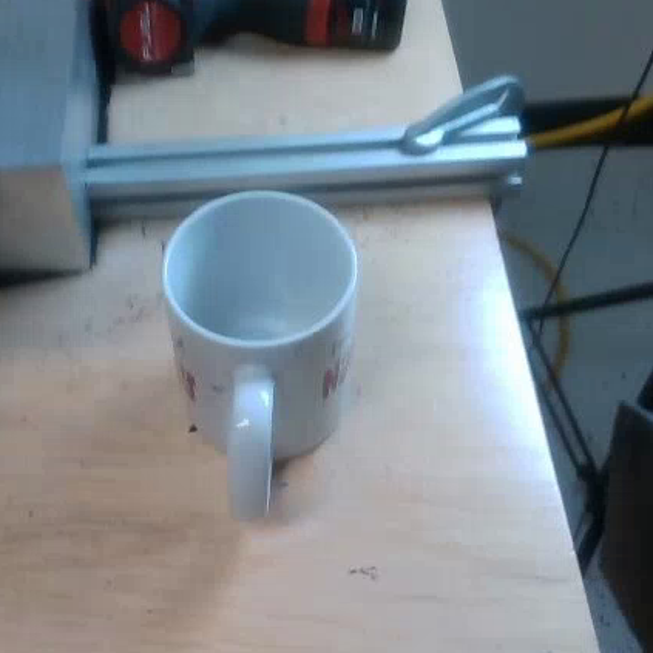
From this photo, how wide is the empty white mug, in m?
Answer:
0.075 meters, roughly.
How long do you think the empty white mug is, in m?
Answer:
I'd guess 0.125 meters.
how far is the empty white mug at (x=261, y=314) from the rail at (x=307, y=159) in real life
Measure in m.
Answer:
Best guess: 0.106 meters.
